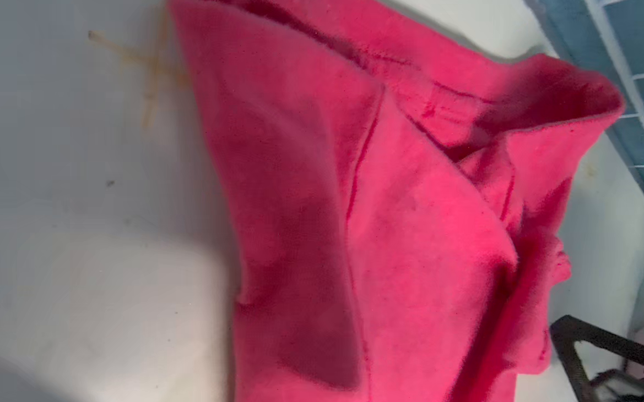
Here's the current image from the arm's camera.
From the lens, the spot at (194, 150) is about 4.0 inches away.
From the lens, the spot at (174, 342) is about 3.9 inches away.
From the lens, the spot at (450, 245) is about 6.5 inches away.
From the lens, the spot at (499, 328) is about 7.5 inches away.
From the lens, the spot at (269, 33) is about 3.8 inches away.
From the lens, the spot at (530, 80) is about 8.4 inches away.
Seen from the camera, the spot at (507, 258) lies at a depth of 7.4 inches.
